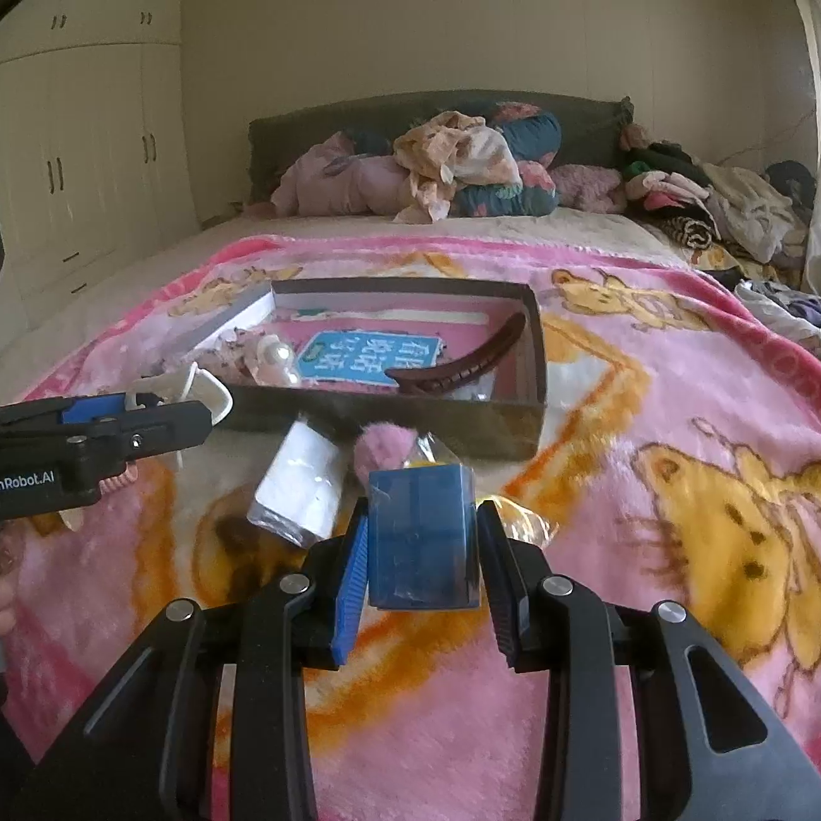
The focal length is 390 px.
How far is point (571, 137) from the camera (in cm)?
143.0
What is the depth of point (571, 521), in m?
0.180
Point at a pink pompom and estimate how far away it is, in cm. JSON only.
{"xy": [384, 446], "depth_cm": 19.4}
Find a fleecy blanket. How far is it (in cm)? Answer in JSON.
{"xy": [707, 468], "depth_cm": 19.7}
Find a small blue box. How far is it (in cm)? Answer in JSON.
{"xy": [423, 534], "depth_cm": 10.0}
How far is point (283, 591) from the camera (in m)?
0.071
